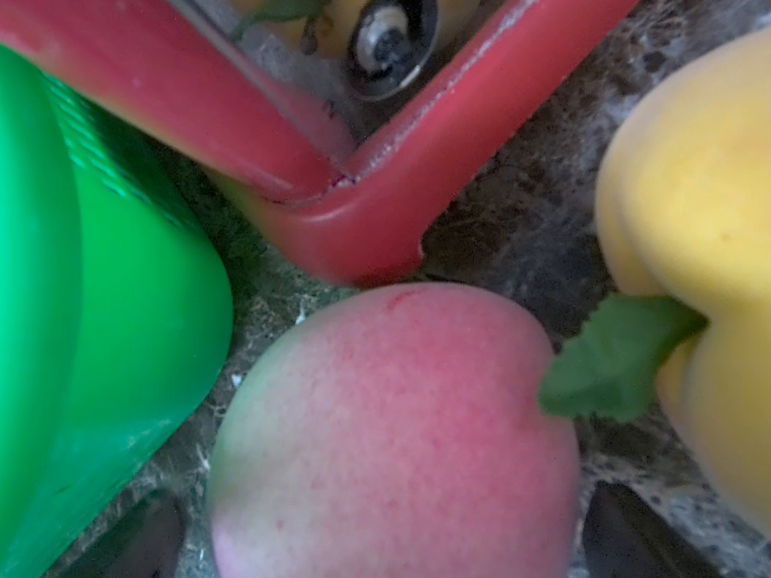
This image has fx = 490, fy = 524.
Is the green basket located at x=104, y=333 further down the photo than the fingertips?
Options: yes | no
no
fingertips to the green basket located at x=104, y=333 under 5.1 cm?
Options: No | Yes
No
